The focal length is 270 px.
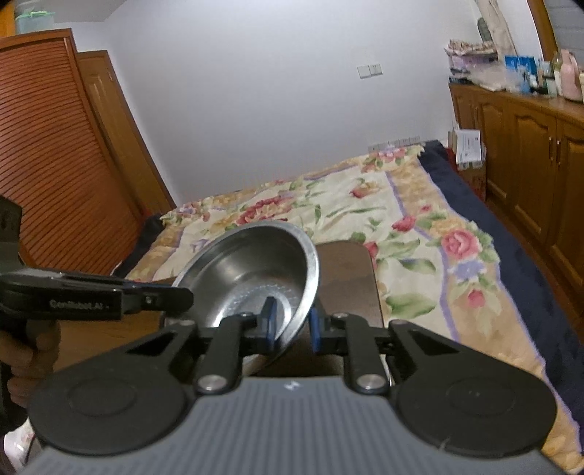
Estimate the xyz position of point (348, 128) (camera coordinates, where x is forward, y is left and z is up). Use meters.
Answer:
(1.826, -0.400, 0.821)

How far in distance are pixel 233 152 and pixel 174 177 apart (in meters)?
0.624

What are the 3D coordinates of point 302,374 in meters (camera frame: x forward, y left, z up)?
(0.189, -0.007, -0.102)

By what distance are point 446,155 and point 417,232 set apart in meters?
0.576

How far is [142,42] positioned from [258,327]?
2497mm

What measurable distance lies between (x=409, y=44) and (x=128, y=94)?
2.288 meters

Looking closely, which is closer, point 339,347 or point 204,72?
point 339,347

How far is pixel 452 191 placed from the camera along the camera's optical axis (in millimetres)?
794

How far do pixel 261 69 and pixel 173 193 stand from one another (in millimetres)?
1341

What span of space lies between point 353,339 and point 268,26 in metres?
2.060

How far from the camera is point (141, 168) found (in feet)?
6.350

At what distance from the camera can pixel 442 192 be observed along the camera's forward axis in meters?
0.803

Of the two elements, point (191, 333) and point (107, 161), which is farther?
point (107, 161)

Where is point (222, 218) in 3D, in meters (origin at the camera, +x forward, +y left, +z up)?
(1.241, 0.336, 0.105)

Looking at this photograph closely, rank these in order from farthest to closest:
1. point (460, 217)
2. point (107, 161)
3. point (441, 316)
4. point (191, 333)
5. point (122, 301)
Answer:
1. point (107, 161)
2. point (460, 217)
3. point (441, 316)
4. point (122, 301)
5. point (191, 333)

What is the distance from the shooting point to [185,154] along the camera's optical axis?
206.9cm

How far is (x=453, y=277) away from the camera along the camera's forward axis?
51.8 centimetres

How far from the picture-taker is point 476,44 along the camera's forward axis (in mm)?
1080

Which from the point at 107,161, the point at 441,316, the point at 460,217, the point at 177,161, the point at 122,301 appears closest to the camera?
the point at 122,301

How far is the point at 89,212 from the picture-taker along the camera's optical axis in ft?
3.223

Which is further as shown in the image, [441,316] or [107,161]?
[107,161]

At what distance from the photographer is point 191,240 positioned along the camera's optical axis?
1164mm

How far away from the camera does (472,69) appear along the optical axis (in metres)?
1.148
